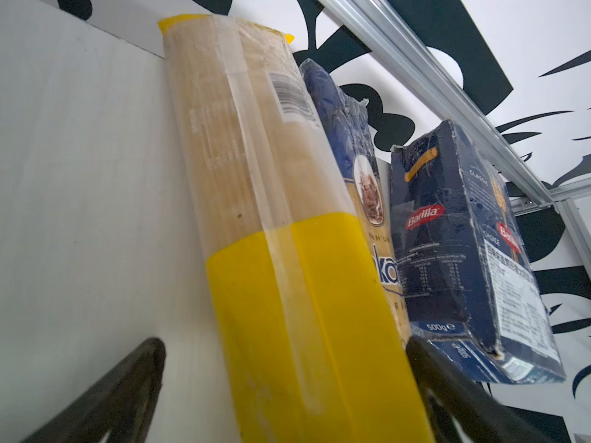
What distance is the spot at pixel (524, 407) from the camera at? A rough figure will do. approx. 27 in
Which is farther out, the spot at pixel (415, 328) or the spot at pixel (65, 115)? the spot at pixel (415, 328)
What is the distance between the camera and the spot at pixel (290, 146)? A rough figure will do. approx. 4 in
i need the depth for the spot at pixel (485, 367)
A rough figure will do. approx. 8 in
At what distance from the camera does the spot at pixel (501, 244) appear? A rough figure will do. approx. 9 in
